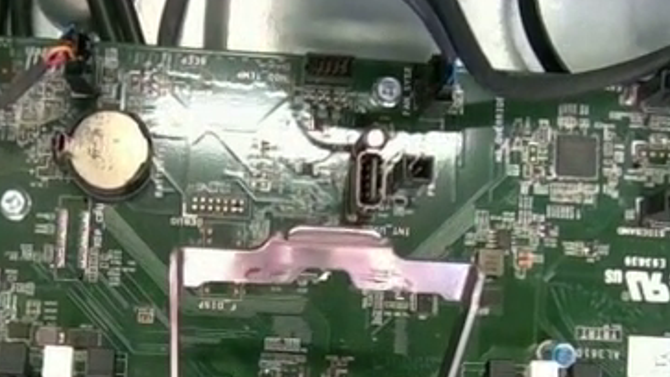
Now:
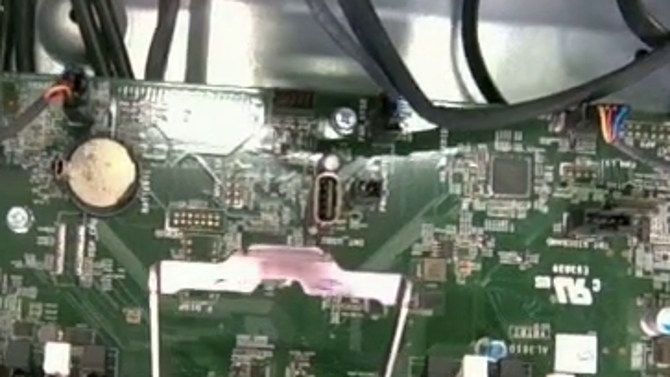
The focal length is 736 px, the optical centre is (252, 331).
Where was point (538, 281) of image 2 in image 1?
[608, 276]
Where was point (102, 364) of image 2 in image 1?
[110, 371]
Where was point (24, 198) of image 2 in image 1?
[21, 180]
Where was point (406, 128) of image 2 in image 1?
[459, 100]
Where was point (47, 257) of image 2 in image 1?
[46, 248]
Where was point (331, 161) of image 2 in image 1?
[374, 136]
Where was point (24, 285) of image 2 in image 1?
[20, 280]
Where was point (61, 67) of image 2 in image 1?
[63, 31]
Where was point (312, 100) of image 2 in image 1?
[351, 68]
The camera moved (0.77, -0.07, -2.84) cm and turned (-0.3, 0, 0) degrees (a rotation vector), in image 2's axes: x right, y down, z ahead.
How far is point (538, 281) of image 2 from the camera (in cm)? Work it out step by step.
Same point in image 1: (608, 276)
Lens distortion: small
Corrected for the turn = (608, 276) rotated by (0.3, 0, 0) degrees = (608, 272)
Parallax in x = 608 - 538 = 70 px
Pixels from centre = 608 - 252 = 356 px
Depth = (focal length · move right - pixels from centre · move ahead) / parallax = (736 · 0.77 - 356 · (-2.84)) / 70 = (566.72 - (-1011.04)) / 70 = 1577.76 / 70 = 22.5 cm
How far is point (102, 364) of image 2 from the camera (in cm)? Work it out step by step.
Same point in image 1: (110, 371)
Lens distortion: small
Corrected for the turn = (110, 371) rotated by (0.3, 0, 0) degrees = (110, 367)
Parallax in x = 110 - 102 = 8 px, too small to triangulate
Depth ≈ 19.6 cm
